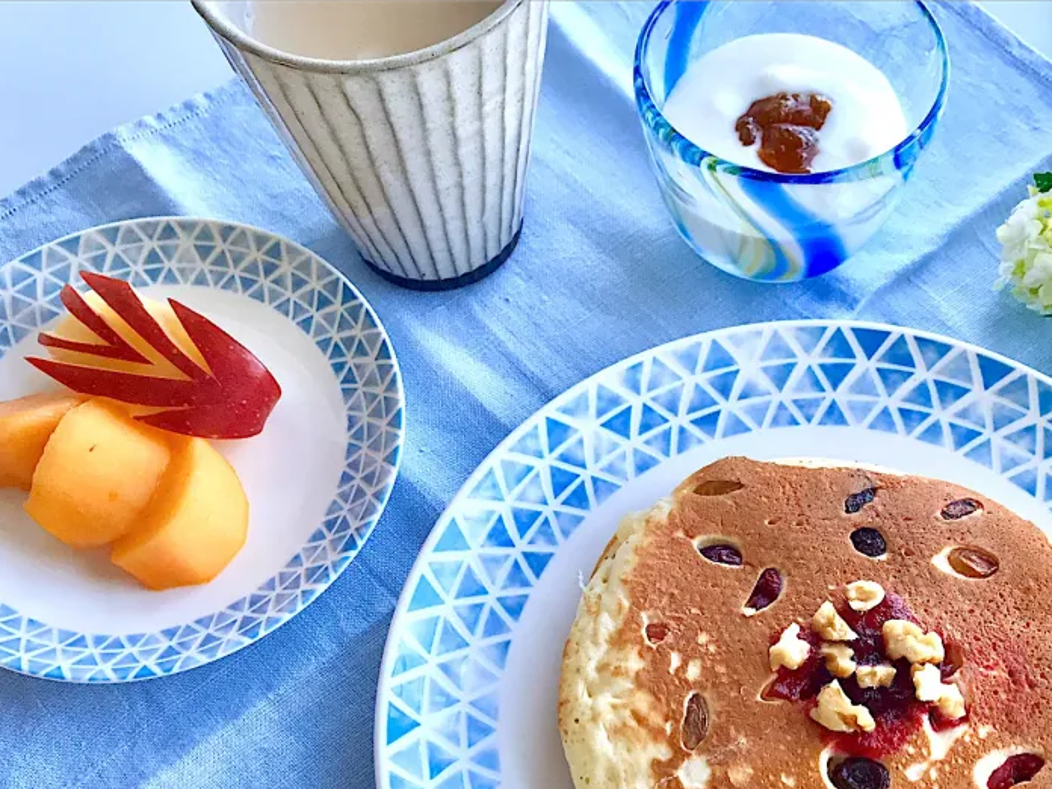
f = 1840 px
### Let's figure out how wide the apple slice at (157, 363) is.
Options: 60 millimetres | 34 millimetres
34 millimetres

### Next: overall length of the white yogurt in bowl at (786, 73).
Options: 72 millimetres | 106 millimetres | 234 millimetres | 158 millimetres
72 millimetres

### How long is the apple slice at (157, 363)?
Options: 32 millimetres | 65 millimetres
65 millimetres

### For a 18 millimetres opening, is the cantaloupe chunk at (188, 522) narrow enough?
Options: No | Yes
No

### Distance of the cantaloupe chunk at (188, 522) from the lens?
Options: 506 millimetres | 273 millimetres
506 millimetres

